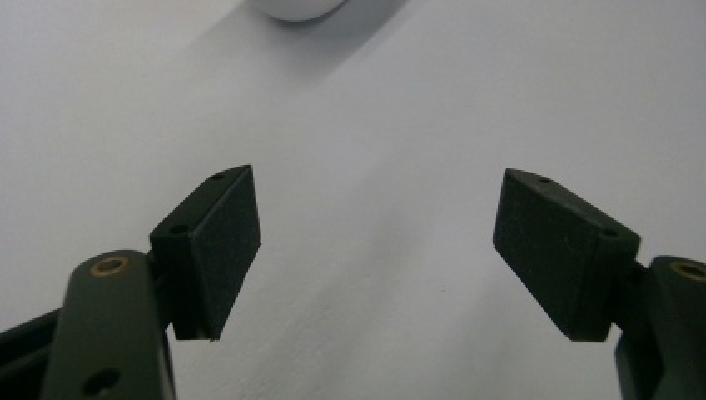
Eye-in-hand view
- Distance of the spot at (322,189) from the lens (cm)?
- It's 19.2 centimetres away.
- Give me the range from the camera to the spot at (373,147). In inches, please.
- The spot at (373,147) sits about 7.9 inches away.
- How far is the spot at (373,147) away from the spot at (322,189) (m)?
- approx 0.037 metres
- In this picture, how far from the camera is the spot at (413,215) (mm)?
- I'd estimate 185 millimetres.
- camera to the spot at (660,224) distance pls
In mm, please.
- It's roughly 181 millimetres from the lens.
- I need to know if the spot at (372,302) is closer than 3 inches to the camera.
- No.
